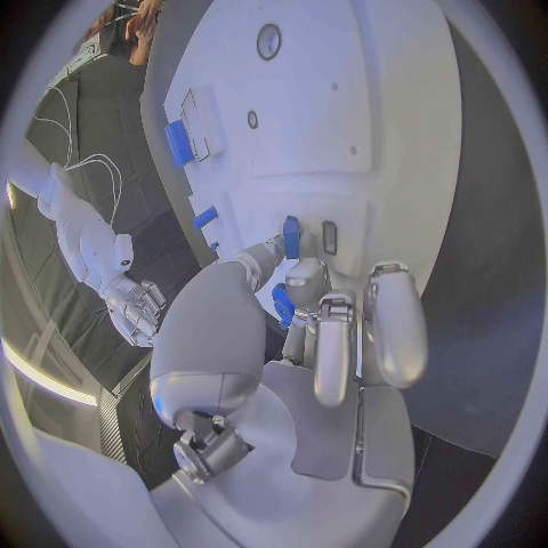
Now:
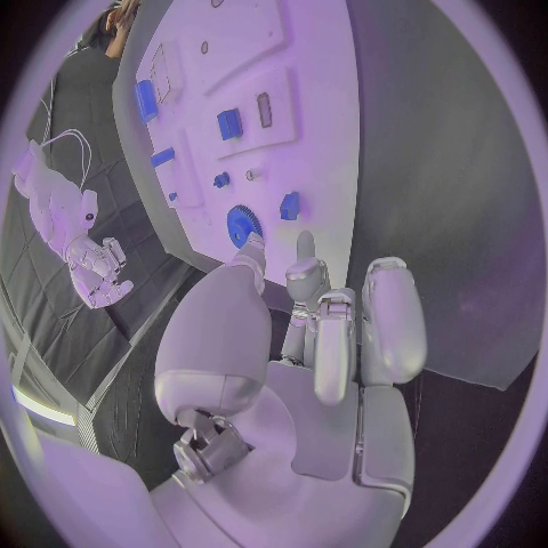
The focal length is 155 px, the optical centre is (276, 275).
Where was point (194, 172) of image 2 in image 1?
[239, 237]
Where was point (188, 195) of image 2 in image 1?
[232, 249]
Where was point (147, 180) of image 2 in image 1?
[184, 208]
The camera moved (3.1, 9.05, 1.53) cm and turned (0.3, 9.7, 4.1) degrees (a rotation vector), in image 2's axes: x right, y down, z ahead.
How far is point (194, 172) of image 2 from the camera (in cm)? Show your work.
Match in image 1: (239, 237)
Lens distortion: too large to triangulate
Depth by eye ≈ 21.0 cm
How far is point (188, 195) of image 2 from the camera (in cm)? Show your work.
Match in image 1: (232, 249)
Lens distortion: too large to triangulate
Depth by eye ≈ 24.0 cm
